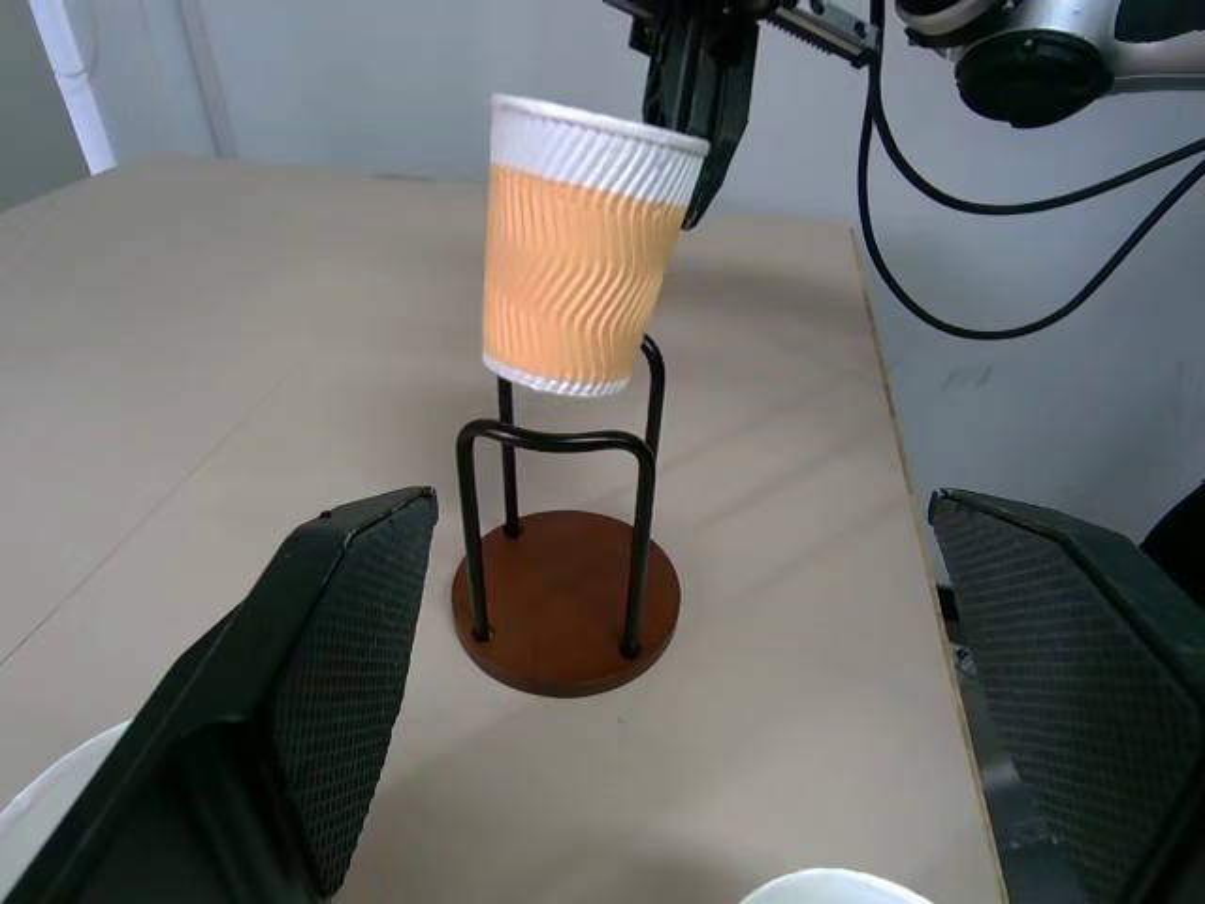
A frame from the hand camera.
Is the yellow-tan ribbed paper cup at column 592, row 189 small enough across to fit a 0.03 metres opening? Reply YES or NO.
NO

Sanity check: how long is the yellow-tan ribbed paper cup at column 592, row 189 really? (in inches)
~3.6 inches

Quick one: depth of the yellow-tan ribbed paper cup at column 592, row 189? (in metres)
~0.225 metres

